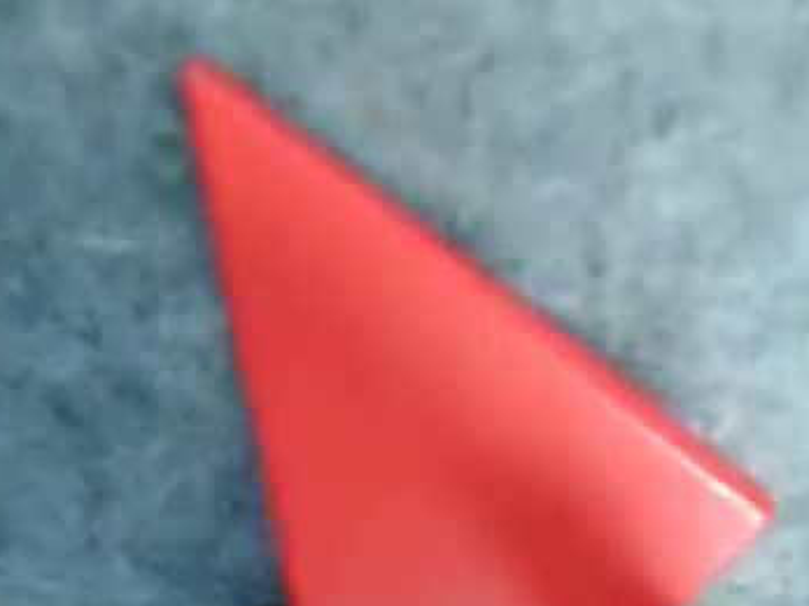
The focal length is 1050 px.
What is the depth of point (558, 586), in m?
0.103
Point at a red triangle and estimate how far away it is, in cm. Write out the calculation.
Pixel: (497, 516)
Endpoints: (266, 486), (654, 405)
Apparent size = √((654 - 266)² + (486 - 405)²) = 396 px
Physical size ≈ 3.8 cm
Distance from the camera = focal length · physical size / apparent size = 1050 · 3.8 / 396 = 10.1 cm
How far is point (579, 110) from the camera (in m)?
0.093
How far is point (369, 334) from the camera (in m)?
0.096
